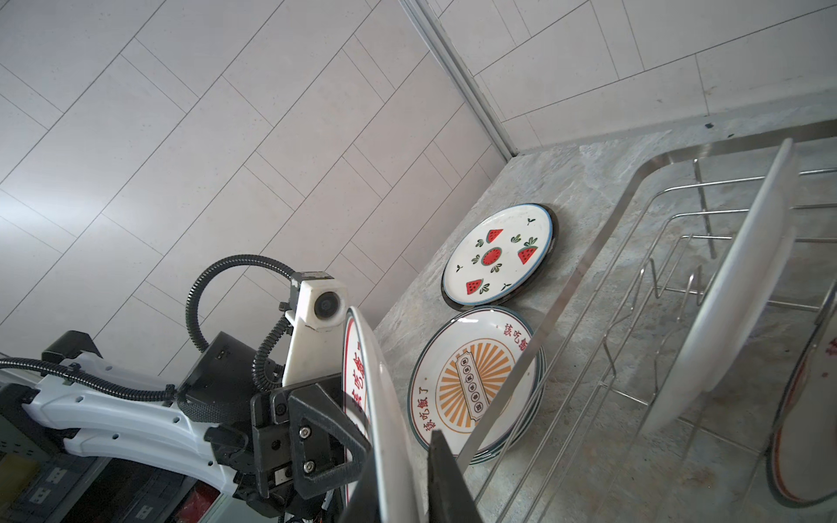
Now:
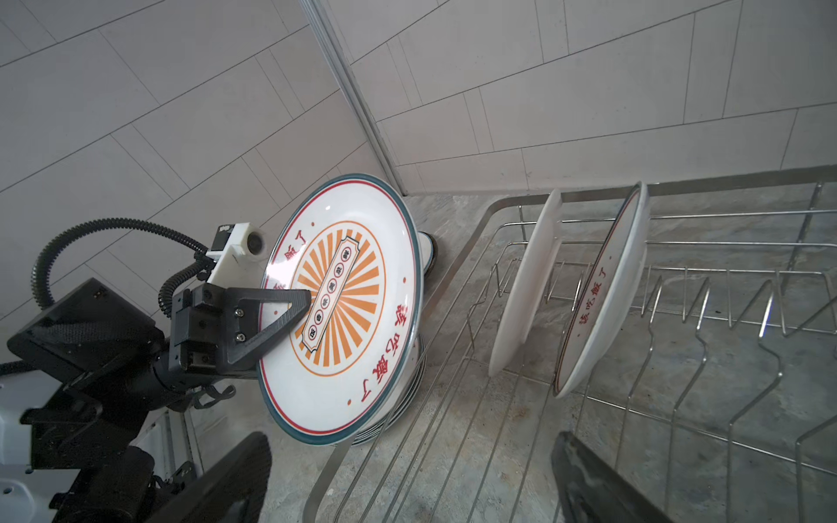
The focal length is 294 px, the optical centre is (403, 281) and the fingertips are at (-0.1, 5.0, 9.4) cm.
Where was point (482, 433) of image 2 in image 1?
[631, 490]
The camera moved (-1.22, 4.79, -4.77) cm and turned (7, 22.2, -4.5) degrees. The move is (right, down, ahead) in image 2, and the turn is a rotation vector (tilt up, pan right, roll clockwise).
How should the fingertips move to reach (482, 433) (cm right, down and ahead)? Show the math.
In image 1: (631, 490)
Lens distortion: small
With the camera's turn undone = (631, 490) rotated by (-7, -22.2, 4.5) degrees = (481, 515)
Parallax in y = 515 − 433 = 82 px
Pixels from centre = 515 − 281 = 234 px
Depth = (focal length × move down − pixels from centre × move ahead) ÷ parallax = (294 × 4.79 − 234 × (-4.77)) ÷ 82 = (1408.26 − (-1116.18)) ÷ 82 = 2524.44 ÷ 82 = 30.8 cm
Right of the camera ≈ 8.4 cm
Down from the camera ≈ 14.9 cm
From the fingertips = (right, down, depth) − fingertips = (8.4, 14.9, 30.8) − (-0.1, 5.0, 9.4) = (8.5, 9.9, 21.4) cm
Between the fingers? no
